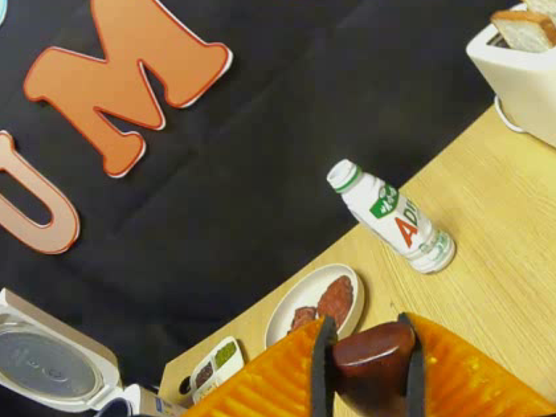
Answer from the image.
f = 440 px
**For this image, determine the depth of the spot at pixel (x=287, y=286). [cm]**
I'd estimate 81.9 cm.

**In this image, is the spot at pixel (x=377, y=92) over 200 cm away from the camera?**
no

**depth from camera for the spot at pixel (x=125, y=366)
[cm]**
120.2 cm or so.

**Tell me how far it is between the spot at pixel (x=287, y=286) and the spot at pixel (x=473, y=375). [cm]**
It comes to 72.7 cm.

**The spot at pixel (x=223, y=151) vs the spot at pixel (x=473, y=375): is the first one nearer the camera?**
no

